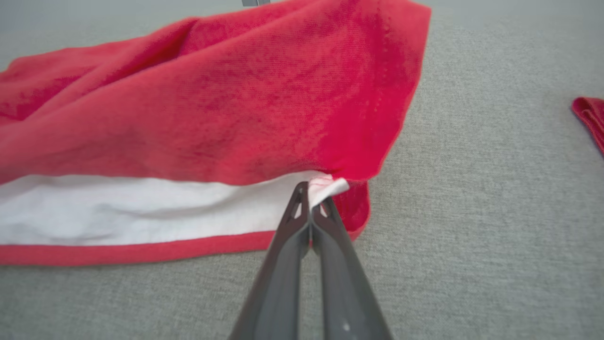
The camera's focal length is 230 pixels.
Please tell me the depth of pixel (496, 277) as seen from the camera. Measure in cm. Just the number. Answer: 10.5
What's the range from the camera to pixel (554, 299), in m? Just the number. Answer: 0.099
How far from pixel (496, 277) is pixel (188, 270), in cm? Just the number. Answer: 14.9
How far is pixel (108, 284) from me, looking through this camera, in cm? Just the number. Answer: 11.5
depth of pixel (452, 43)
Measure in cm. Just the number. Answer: 20.9
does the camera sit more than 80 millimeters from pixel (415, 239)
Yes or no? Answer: Yes
